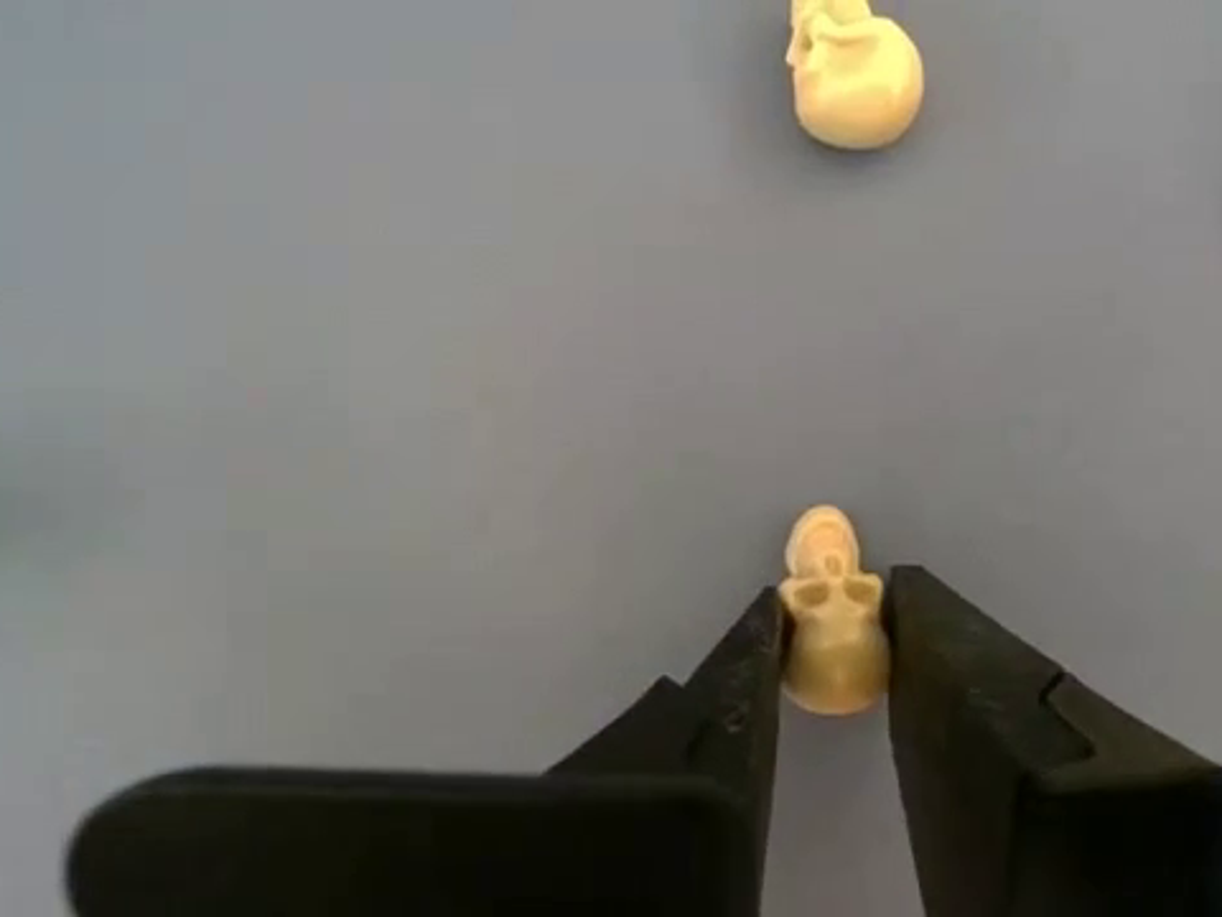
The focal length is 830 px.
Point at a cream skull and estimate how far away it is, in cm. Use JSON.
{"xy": [854, 54], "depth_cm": 9.8}
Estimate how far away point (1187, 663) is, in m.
0.106
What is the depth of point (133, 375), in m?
0.111
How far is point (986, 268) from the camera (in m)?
0.108
